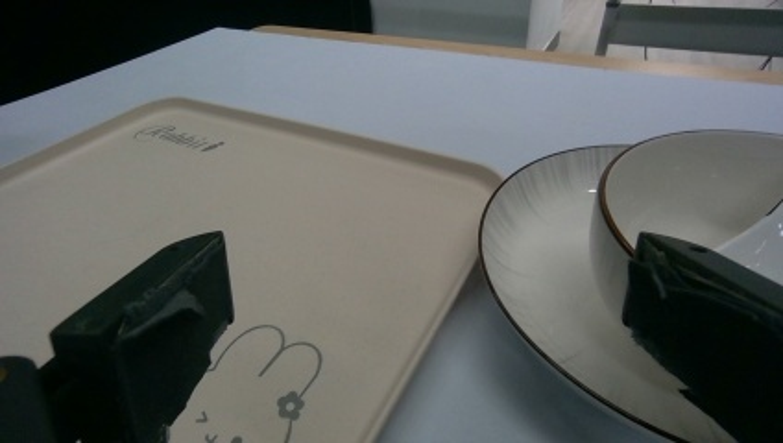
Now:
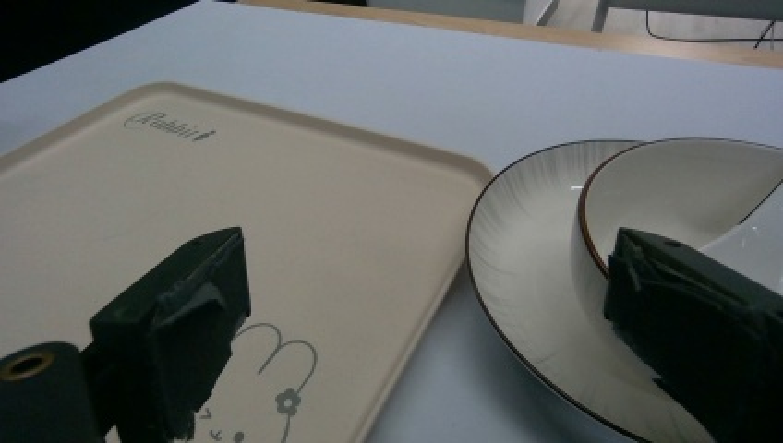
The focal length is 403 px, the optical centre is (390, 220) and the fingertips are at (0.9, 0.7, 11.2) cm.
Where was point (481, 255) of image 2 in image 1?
[494, 255]
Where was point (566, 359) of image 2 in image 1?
[589, 359]
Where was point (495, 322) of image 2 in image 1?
[514, 320]
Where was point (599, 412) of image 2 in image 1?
[629, 411]
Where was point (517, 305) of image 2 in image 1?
[535, 307]
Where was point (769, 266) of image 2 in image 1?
out of view
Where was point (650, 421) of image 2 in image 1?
[686, 425]
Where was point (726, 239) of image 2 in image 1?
[751, 233]
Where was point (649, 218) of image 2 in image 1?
[668, 217]
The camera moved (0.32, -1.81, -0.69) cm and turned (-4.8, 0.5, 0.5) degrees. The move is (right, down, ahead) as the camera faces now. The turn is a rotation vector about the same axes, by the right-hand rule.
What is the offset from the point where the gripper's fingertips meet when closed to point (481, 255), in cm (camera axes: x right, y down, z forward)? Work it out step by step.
In image 1: (494, 255)
Lens distortion: small
With the camera's turn undone = (494, 255) rotated by (4.8, -0.5, -0.5) degrees = (490, 220)
Shift in y = 220 - 255 = -35 px
Pixels from centre = 220 - 220 = 0 px
Depth = (focal length * move down - pixels from centre * move ahead) / shift = (403 * (-1.81) - 0 * (-0.69)) / (-35) = (-729.43 - 0) / (-35) = -729.43 / (-35) = 20.8 cm
Right of the camera = (x - centre x) * depth / focal length = (481 - 390) * 20.8 / 403 = 4.7 cm
Down from the camera = (y - centre y) * depth / focal length = (255 - 220) * 20.8 / 403 = 1.8 cm
Offset = (right, down, depth) - fingertips = (4.7, 1.8, 20.8) - (0.9, 0.7, 11.2) = (3.8, 1.1, 9.6) cm
Between the fingers? no
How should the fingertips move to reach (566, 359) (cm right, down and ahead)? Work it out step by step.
In image 1: (589, 359)
Lens distortion: small
With the camera's turn undone = (589, 359) rotated by (4.8, -0.5, -0.5) degrees = (581, 320)
Shift in y = 320 - 359 = -39 px
Pixels from centre = 320 - 220 = 100 px
Depth = (focal length * move down - pixels from centre * move ahead) / shift = (403 * (-1.81) - 100 * (-0.69)) / (-39) = (-729.43 - (-69)) / (-39) = -660.43 / (-39) = 16.9 cm
Right of the camera = (x - centre x) * depth / focal length = (566 - 390) * 16.9 / 403 = 7.4 cm
Down from the camera = (y - centre y) * depth / focal length = (359 - 220) * 16.9 / 403 = 5.8 cm
Offset = (right, down, depth) - fingertips = (7.4, 5.8, 16.9) - (0.9, 0.7, 11.2) = (6.5, 5.1, 5.7) cm
Between the fingers? no
